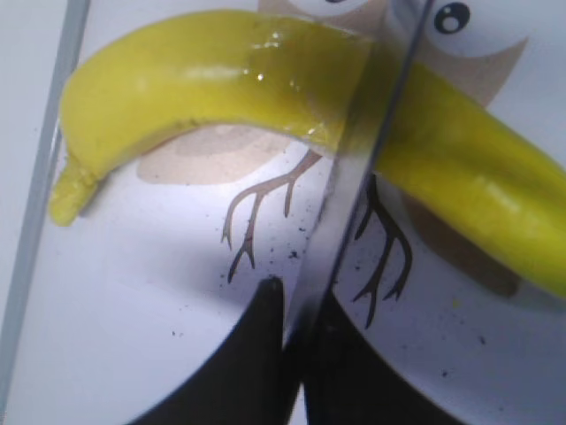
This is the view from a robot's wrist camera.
Operator: Does the spot at pixel 252,18 appear deeper in the image than the spot at pixel 442,26?
Robot: No
Operator: Quick one: depth of the spot at pixel 495,246?
Robot: 12.1 cm
Operator: Camera-to-spot at pixel 72,83 range?
Robot: 12.8 cm
Operator: Is the spot at pixel 202,219 nearer the camera than the spot at pixel 245,42, or is it the reverse?
Robot: The spot at pixel 245,42
Operator: Quick one: depth of the spot at pixel 221,226?
Robot: 15.7 cm
Operator: Checking: how far is the spot at pixel 72,83 from the spot at pixel 202,219?
Robot: 6.0 cm
